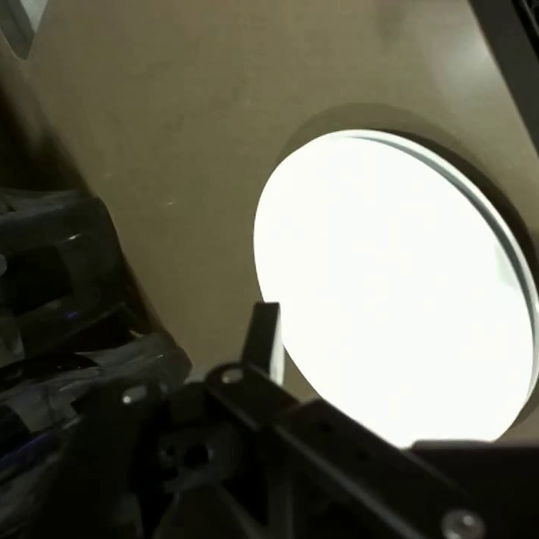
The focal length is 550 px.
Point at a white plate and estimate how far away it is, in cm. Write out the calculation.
Pixel: (385, 266)
Edge pixels: (283, 160), (504, 430)
Size in pixels = √((504 − 283)² + (430 − 160)²) = 349 px
Physical size ≈ 19.6 cm
Distance = focal length × physical size ÷ size in pixels = 550 × 19.6 ÷ 349 = 30.9 cm
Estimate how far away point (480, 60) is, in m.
0.249
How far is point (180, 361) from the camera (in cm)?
59.6
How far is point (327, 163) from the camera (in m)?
0.308
